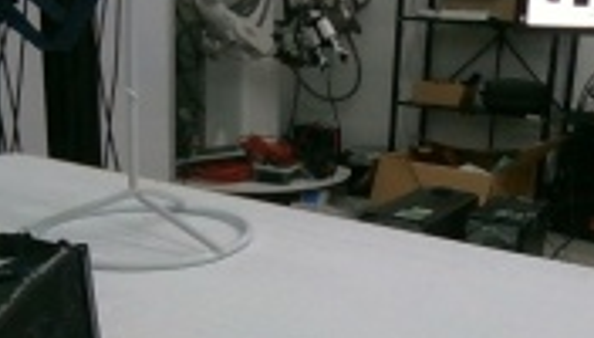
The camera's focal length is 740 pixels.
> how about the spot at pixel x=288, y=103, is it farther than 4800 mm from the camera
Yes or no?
No.
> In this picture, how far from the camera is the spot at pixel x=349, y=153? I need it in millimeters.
It's roughly 3522 mm from the lens.
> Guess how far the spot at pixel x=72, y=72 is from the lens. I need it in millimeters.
1449 mm, roughly.
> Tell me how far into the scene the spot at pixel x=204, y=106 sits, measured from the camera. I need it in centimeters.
About 322.3 cm.
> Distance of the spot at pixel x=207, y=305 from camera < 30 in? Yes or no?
Yes.
